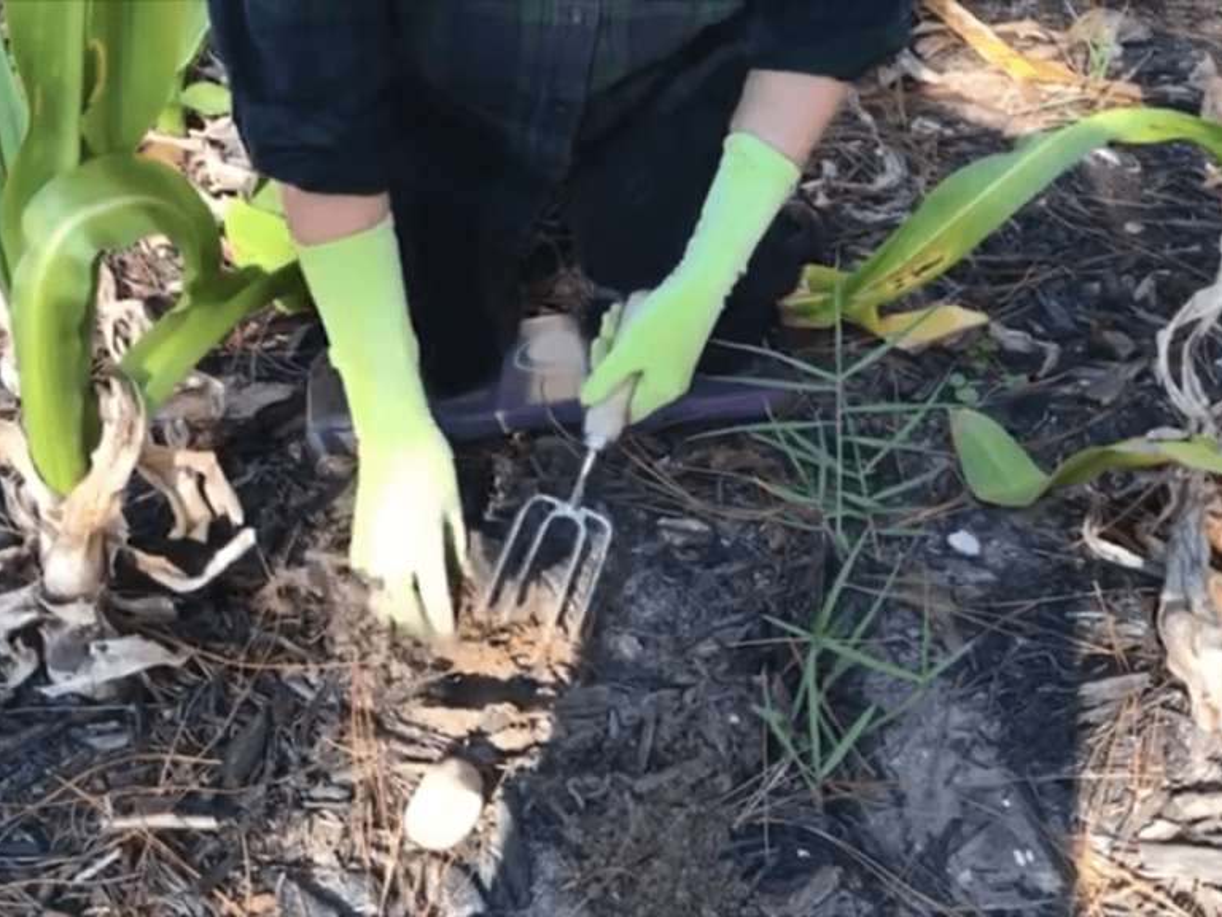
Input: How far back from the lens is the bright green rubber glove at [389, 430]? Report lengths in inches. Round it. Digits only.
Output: 66
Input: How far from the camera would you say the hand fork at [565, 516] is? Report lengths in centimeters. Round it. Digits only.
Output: 174
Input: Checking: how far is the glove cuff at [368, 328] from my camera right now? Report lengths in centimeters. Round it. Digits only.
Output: 166
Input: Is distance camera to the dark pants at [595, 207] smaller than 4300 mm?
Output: Yes.
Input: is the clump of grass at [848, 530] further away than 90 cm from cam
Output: Yes.
